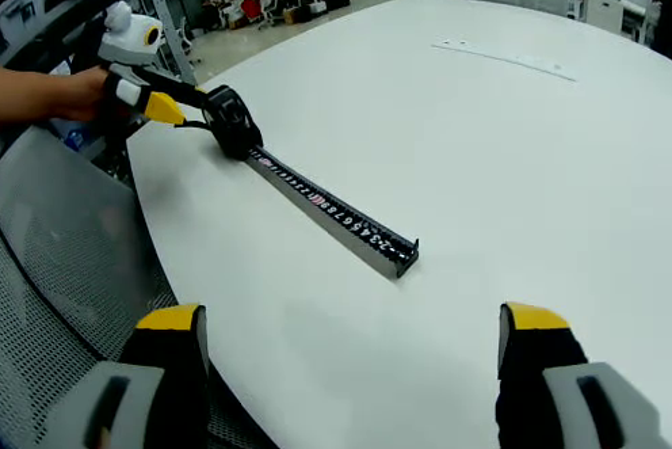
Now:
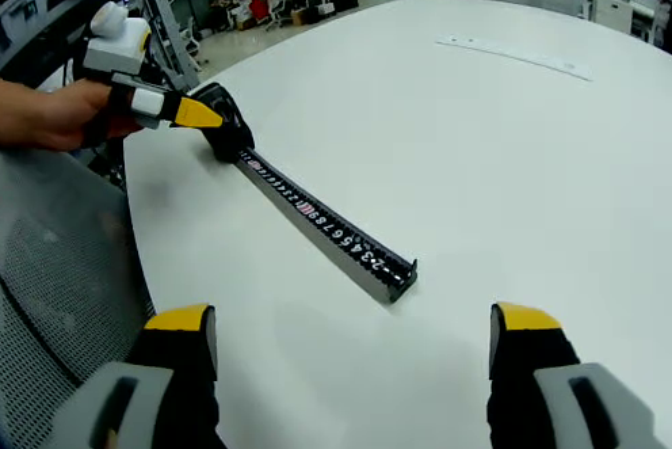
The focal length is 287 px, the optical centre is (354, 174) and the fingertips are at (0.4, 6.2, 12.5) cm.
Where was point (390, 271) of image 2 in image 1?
[396, 251]
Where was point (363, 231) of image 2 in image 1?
[371, 217]
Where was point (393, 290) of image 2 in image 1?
[399, 266]
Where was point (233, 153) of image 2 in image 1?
[243, 152]
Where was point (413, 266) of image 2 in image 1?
[416, 245]
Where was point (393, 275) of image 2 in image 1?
[399, 253]
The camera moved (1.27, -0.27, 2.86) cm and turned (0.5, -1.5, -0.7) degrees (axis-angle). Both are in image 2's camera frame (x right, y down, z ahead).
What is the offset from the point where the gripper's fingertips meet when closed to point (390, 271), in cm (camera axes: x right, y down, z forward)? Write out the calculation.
Match in image 1: (396, 251)
Lens distortion: too large to triangulate
Depth: about 17.0 cm
Right of the camera: about 2.3 cm
Down from the camera: about 6.0 cm
Offset = (right, down, depth) - fingertips = (2.3, 6.0, 17.0) - (0.4, 6.2, 12.5) = (1.9, -0.2, 4.5) cm
Between the fingers? no
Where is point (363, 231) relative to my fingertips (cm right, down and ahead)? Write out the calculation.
Match in image 1: (371, 217)
Lens distortion: small
Corrected for the turn = (371, 217) rotated by (-0.5, 1.5, 0.7) degrees = (378, 220)
Shift in x = 378 - 363 = 15 px
Pixels from centre = 378 - 354 = 24 px
Depth = (focal length * move right - pixels from centre * move ahead) / shift = (287 * 1.27 - 24 * 2.86) / 15 = (364.49 - 68.64) / 15 = 295.85 / 15 = 19.7 cm
Right of the camera = (x - centre x) * depth / focal length = (363 - 354) * 19.7 / 287 = 0.6 cm
Down from the camera = (y - centre y) * depth / focal length = (231 - 174) * 19.7 / 287 = 3.9 cm
Offset = (right, down, depth) - fingertips = (0.6, 3.9, 19.7) - (0.4, 6.2, 12.5) = (0.2, -2.3, 7.2) cm
Between the fingers? no
